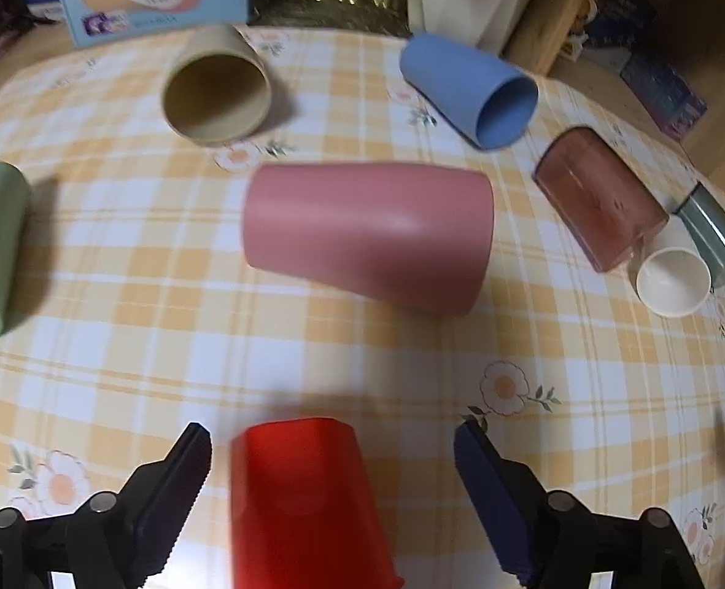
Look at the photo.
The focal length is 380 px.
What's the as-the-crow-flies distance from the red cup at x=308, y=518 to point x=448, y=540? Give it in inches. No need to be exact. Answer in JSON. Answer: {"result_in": 4}
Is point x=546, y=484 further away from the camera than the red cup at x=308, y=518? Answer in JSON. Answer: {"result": true}
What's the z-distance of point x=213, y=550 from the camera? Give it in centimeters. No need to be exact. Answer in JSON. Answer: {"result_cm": 13}
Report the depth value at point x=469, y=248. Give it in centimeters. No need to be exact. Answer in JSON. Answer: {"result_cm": 15}
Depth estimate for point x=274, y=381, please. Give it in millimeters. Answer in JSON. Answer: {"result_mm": 173}
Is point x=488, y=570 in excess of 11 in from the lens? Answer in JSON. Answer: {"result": false}
